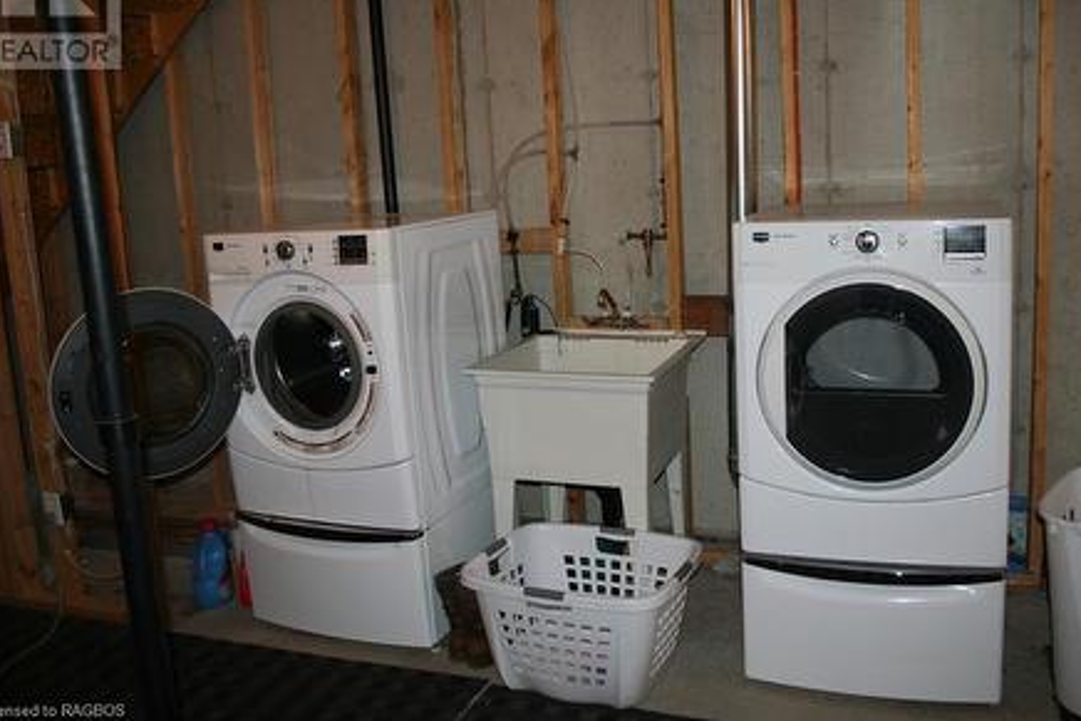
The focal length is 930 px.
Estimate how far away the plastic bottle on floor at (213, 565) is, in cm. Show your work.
Opposite edges: (211, 520), (211, 609)
Actual size ≈ 32.3 cm
Apparent size = 609 - 520 = 89 px
Depth = focal length * actual size / apparent size = 930 * 32.3 / 89 = 337.5 cm
